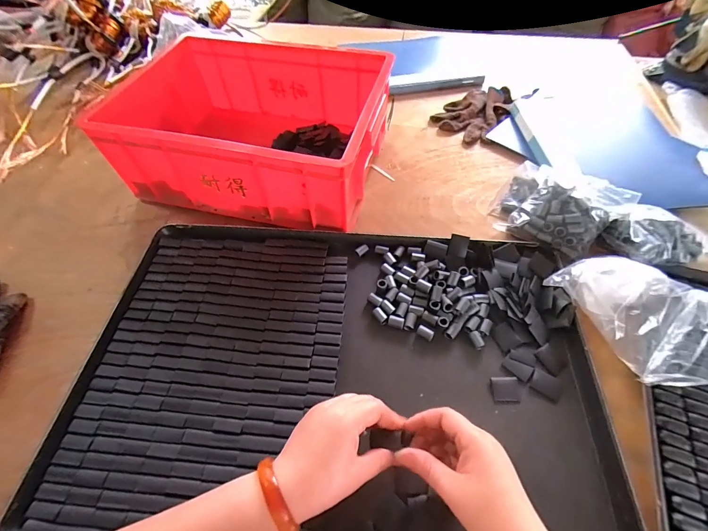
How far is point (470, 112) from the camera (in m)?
0.700
